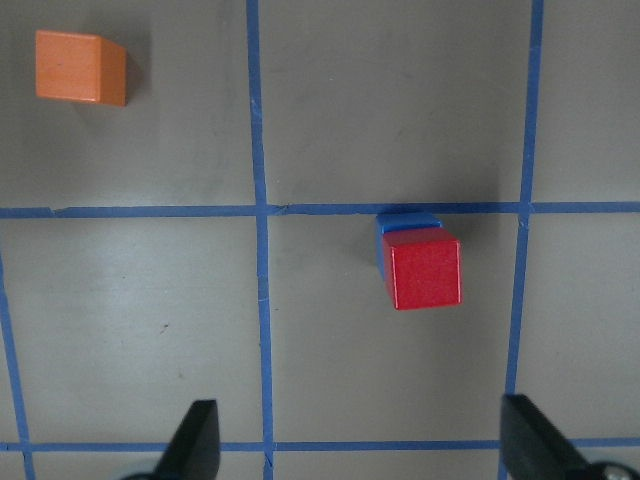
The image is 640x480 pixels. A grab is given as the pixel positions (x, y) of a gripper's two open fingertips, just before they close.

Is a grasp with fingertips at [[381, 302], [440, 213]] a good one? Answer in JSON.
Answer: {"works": true}

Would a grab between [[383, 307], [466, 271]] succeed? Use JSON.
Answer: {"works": true}

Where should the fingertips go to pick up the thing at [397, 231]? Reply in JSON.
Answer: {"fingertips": [[371, 264], [464, 256]]}

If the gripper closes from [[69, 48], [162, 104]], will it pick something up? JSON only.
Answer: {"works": false, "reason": "finger_hits_object"}

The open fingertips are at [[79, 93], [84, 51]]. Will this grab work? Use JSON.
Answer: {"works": false, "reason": "too_narrow"}

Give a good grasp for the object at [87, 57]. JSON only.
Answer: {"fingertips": [[63, 28], [112, 117]]}

